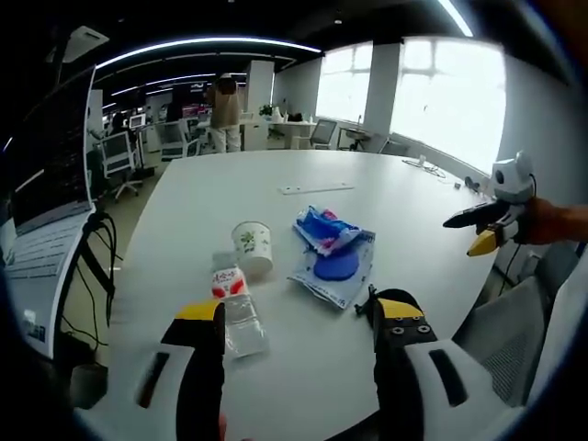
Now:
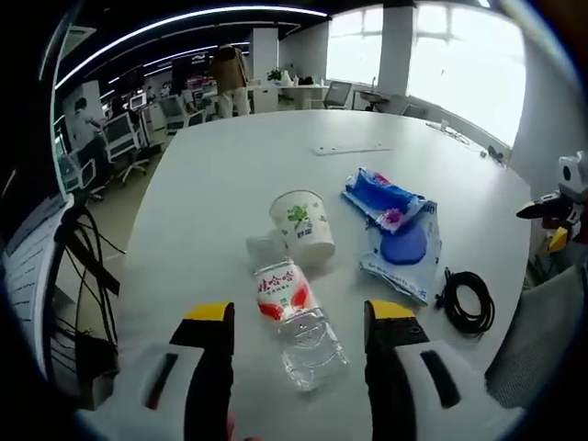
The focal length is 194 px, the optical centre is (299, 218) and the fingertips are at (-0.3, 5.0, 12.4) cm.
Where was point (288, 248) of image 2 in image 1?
[239, 260]
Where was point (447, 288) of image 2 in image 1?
[369, 301]
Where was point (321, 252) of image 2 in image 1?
[260, 265]
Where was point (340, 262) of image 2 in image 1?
[279, 275]
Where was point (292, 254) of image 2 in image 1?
[240, 264]
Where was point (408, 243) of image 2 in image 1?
[338, 264]
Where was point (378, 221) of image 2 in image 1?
[315, 247]
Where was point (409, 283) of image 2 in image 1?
[330, 293]
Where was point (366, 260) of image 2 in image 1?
[296, 273]
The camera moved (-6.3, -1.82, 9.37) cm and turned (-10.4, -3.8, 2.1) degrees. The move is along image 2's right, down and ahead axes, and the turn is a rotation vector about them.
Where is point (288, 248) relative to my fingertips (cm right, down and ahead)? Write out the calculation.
Same point in image 1: (239, 260)
Lens distortion: too large to triangulate
Depth by eye ≈ 21.1 cm
Right of the camera = (x − centre x) × depth ÷ focal length = (288 − 299) × 21.1 ÷ 194 = -1.2 cm
Down from the camera = (y − centre y) × depth ÷ focal length = (248 − 218) × 21.1 ÷ 194 = 3.3 cm
From the fingertips = (right, down, depth) − fingertips = (-1.2, 3.3, 21.1) − (-0.3, 5.0, 12.4) = (-0.9, -1.7, 8.7) cm
Would closing now pinch that exact spot? no
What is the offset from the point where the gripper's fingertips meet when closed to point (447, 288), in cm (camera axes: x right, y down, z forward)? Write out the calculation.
Same point in image 1: (369, 301)
Lens distortion: too large to triangulate
Depth by eye ≈ 18.8 cm
Right of the camera ≈ 19.5 cm
Down from the camera ≈ 9.3 cm
From the fingertips = (right, down, depth) − fingertips = (19.5, 9.3, 18.8) − (-0.3, 5.0, 12.4) = (19.8, 4.3, 6.4) cm
Would closing now pinch that exact spot? no
